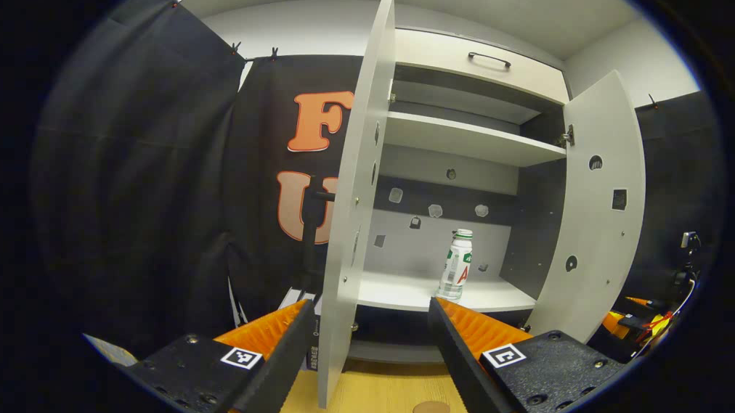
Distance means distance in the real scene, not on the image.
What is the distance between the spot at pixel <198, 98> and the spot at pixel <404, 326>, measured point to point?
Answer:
1.244 meters
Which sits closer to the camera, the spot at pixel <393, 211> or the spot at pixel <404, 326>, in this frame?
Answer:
the spot at pixel <404, 326>
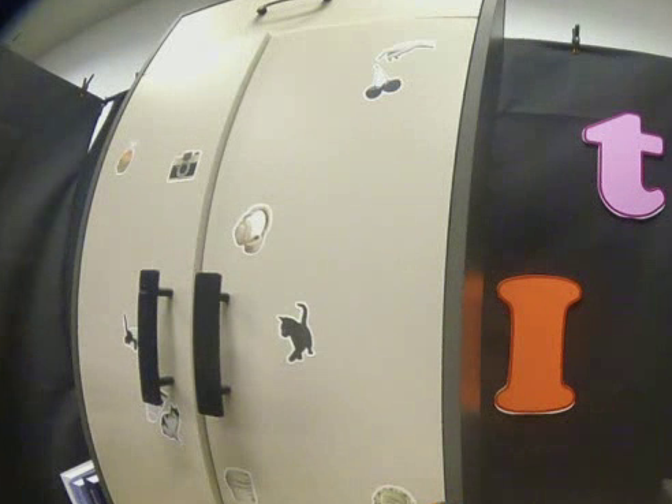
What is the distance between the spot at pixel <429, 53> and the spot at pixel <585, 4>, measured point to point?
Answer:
1.599 meters
